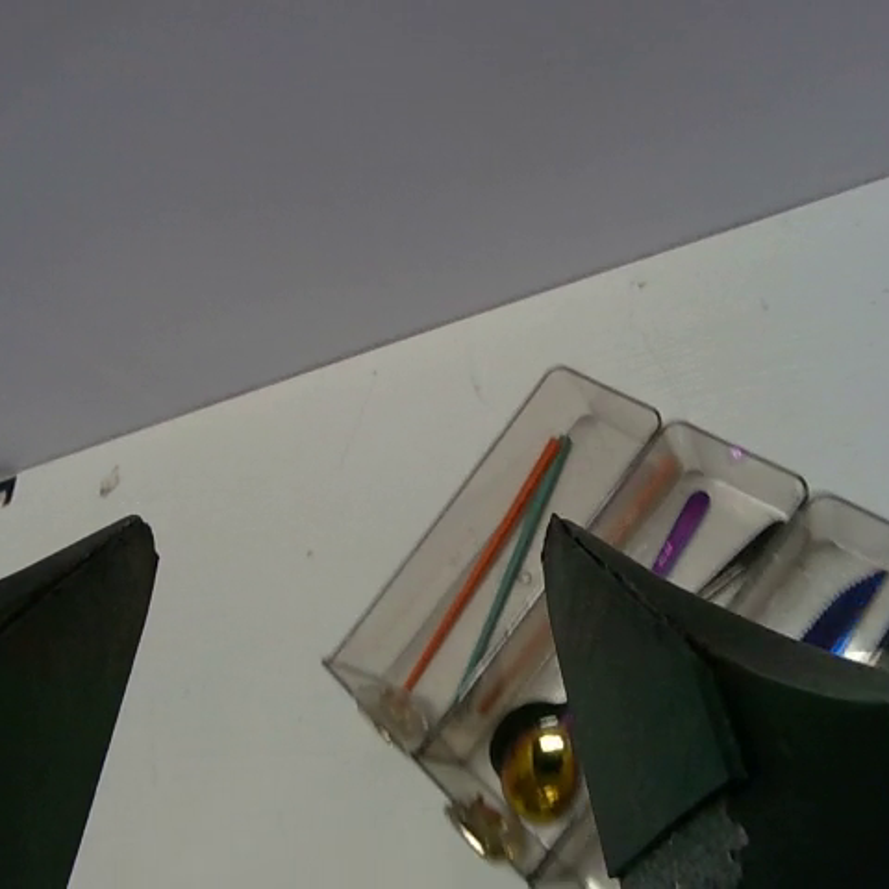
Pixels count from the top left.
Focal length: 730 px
<question>State the distance between the gripper fingertips and the orange chopstick at (488, 562). [inches]</question>
<answer>13.1 in</answer>
<question>State the distance between the gripper fingertips and the purple handle at (678, 530). [inches]</question>
<answer>12.7 in</answer>
<question>State the distance between the gripper fingertips and the gold spoon bowl at (539, 763). [inches]</question>
<answer>11.6 in</answer>
<question>State the distance between the gripper fingertips and the blue knife at (851, 608). [inches]</question>
<answer>12.8 in</answer>
